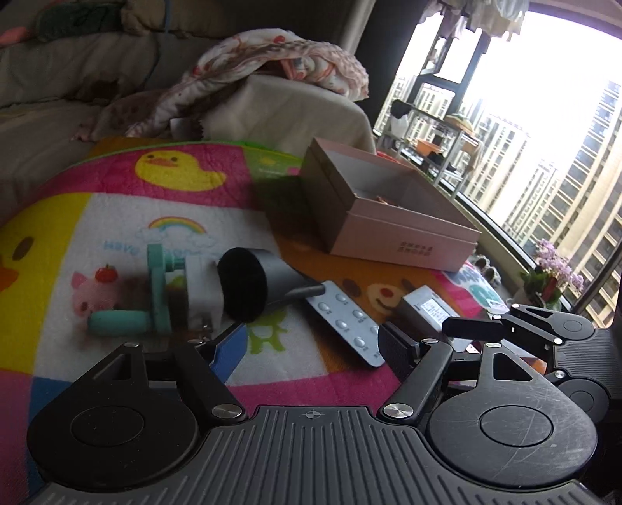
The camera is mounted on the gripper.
Of point (437,63) and point (518,335), the one in front from the camera's view is point (518,335).
In the depth comparison of point (258,121) and point (386,276), the closer one is point (386,276).
Relative to the camera, point (318,112) sits at a depth of 49 cm.
Between point (377,228) and point (367,348), the one that comes first in depth is point (367,348).
Between point (518,335) and point (386,276), the distance is 15 cm.
